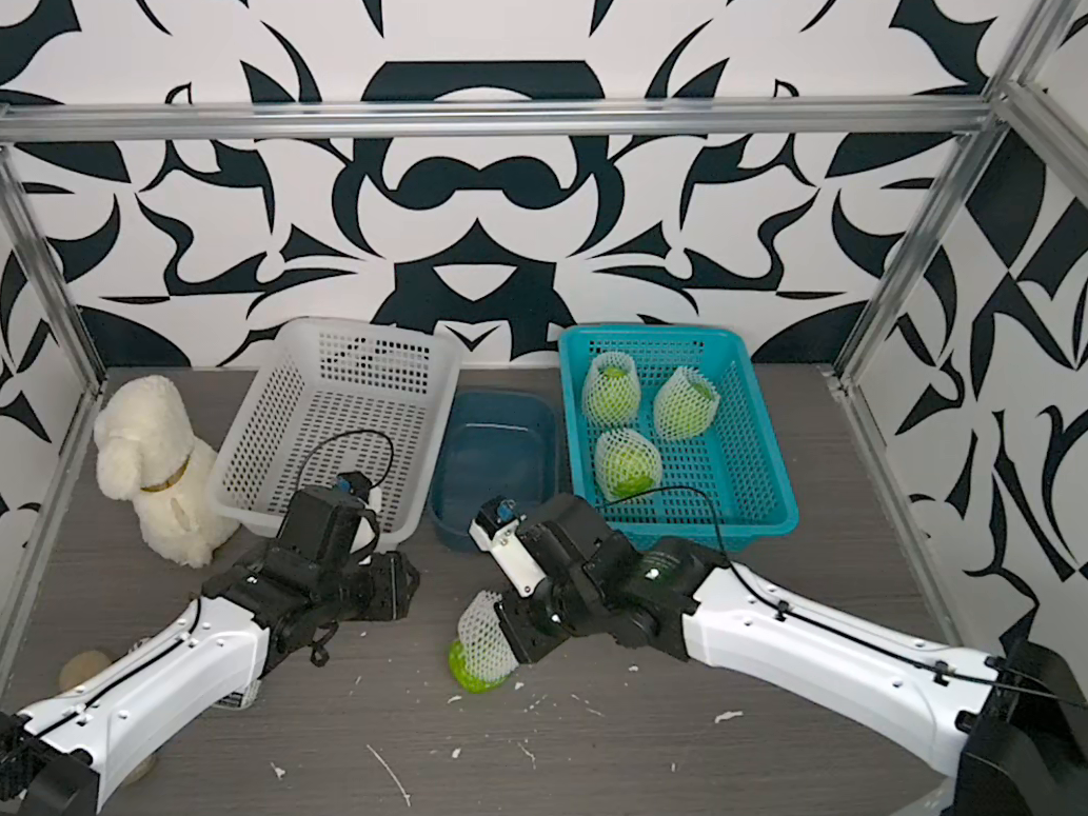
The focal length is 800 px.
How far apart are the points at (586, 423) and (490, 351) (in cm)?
19.7
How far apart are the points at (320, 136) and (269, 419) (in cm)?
36.9
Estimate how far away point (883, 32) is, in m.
0.885
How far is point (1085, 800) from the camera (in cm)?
45.7
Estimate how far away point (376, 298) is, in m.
1.170
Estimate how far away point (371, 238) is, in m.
1.101
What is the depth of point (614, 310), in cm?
119.8
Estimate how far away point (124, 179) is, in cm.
102.5
